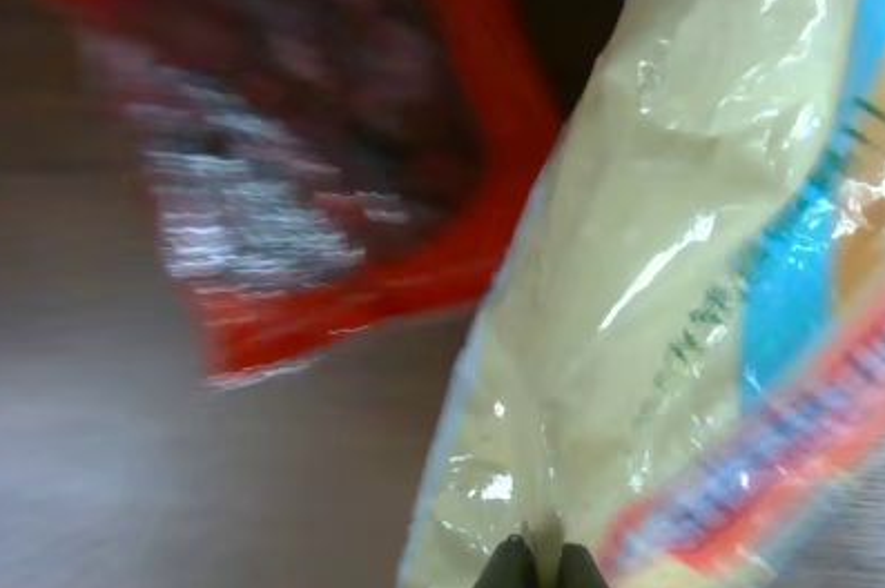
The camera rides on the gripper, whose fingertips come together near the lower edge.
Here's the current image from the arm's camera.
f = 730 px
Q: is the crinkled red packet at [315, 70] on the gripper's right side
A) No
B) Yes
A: A
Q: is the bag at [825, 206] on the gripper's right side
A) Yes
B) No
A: A
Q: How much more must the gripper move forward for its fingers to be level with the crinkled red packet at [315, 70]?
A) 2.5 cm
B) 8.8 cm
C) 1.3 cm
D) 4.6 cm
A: B
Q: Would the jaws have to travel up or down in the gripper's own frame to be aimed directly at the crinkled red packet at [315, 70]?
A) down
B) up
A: B
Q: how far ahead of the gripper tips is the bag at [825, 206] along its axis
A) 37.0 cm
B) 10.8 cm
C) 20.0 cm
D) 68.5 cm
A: B
